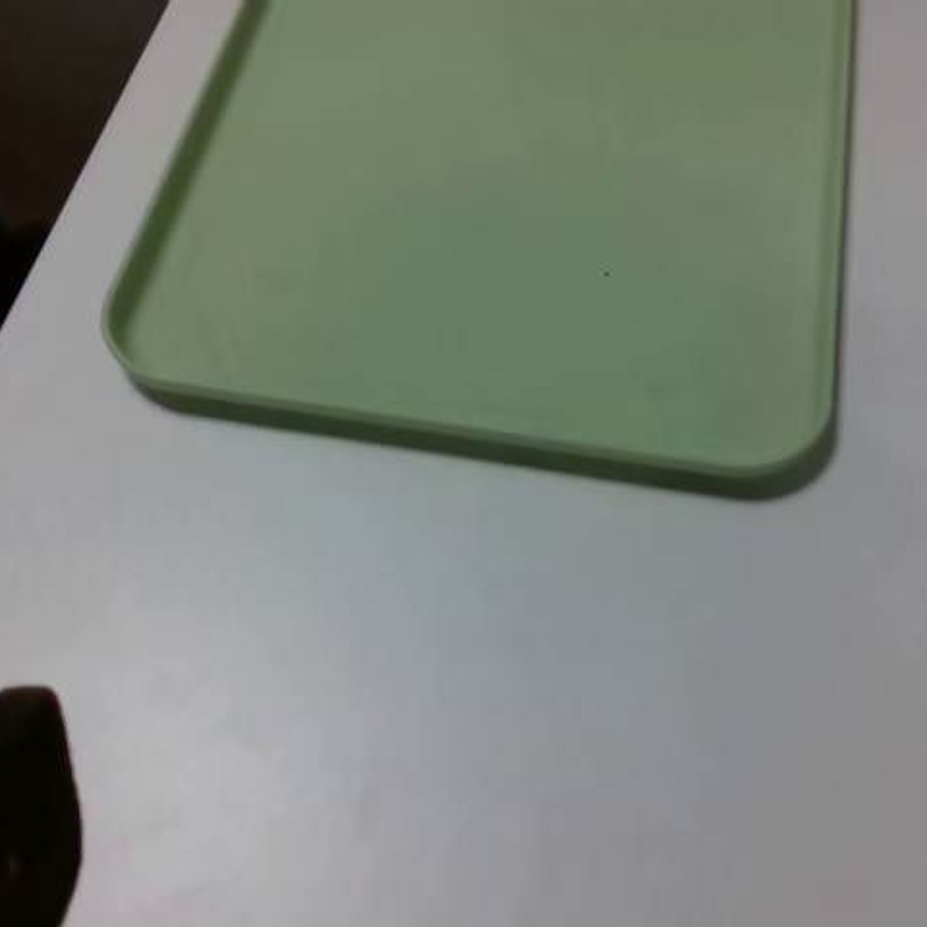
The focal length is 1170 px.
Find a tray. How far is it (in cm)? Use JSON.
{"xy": [505, 232], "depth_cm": 41.4}
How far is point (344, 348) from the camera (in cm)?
39.0
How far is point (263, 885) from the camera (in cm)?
30.9
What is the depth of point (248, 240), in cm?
41.5
